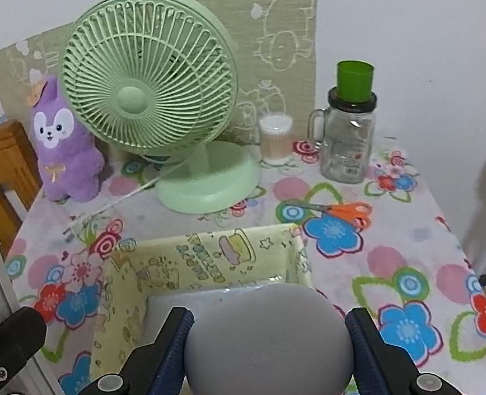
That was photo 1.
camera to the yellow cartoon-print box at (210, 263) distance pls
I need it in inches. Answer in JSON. {"result_in": 14.3}
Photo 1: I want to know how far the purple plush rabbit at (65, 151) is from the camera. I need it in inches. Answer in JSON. {"result_in": 20.3}
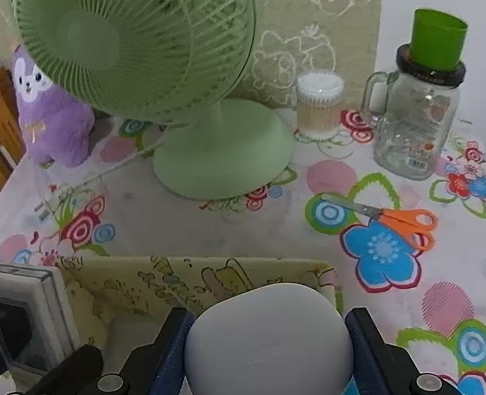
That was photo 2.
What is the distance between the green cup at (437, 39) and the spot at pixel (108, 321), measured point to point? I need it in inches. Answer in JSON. {"result_in": 15.0}
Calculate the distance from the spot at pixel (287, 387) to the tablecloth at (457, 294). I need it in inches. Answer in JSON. {"result_in": 10.1}
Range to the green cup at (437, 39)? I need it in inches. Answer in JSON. {"result_in": 9.7}
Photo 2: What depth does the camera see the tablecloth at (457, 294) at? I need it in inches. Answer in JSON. {"result_in": 10.5}
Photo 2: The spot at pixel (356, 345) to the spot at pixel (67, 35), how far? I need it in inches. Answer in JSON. {"result_in": 9.9}
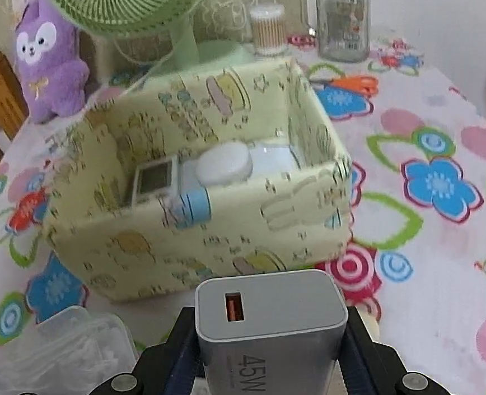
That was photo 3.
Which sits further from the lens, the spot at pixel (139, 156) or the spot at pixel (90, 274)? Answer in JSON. {"result": "spot at pixel (139, 156)"}
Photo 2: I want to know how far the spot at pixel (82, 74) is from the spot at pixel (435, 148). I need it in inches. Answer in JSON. {"result_in": 13.2}
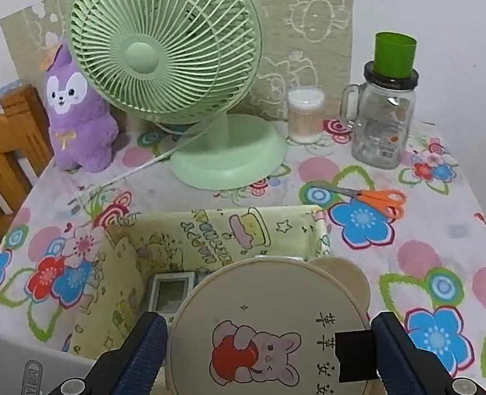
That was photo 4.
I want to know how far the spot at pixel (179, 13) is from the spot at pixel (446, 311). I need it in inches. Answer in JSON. {"result_in": 15.1}
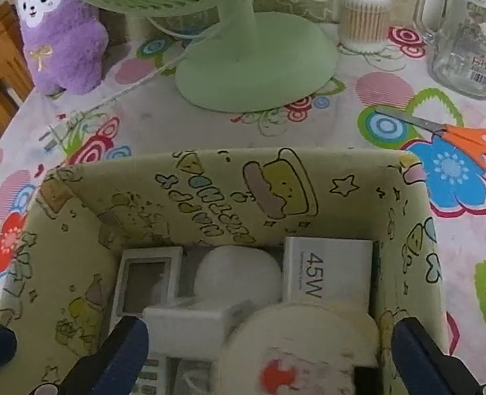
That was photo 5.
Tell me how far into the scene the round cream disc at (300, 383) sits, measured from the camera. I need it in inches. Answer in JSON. {"result_in": 5.2}
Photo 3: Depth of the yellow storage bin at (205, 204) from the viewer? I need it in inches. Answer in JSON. {"result_in": 7.4}
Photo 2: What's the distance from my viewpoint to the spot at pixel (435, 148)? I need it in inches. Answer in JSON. {"result_in": 12.5}
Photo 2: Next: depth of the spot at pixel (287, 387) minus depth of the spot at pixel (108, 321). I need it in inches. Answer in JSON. {"result_in": -6.9}
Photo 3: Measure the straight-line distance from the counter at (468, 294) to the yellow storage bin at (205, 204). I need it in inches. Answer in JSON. {"result_in": 8.0}
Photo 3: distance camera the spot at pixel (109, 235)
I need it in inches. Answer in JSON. {"result_in": 7.6}
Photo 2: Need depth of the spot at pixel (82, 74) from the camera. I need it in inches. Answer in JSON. {"result_in": 9.2}
